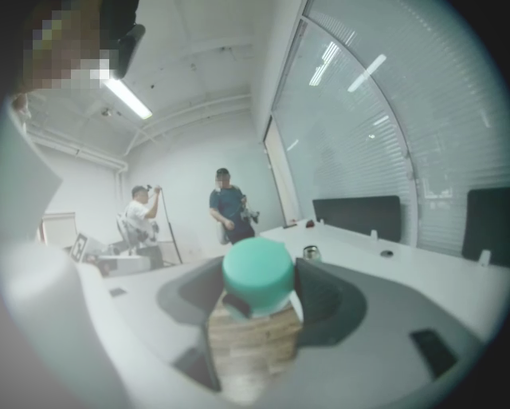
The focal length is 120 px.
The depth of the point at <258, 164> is 8.2 feet.
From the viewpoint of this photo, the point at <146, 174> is 8.3 feet away.
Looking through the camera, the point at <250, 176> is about 8.1 feet away.
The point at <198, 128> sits 8.9 feet from the camera.
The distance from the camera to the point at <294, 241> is 3.0 feet.
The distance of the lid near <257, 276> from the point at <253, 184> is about 8.0 feet.
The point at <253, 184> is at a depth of 8.1 feet.
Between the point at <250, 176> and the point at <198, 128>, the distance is 6.7 feet.
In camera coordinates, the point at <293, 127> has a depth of 3.9 feet.
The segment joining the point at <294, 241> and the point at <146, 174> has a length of 12.5 feet.
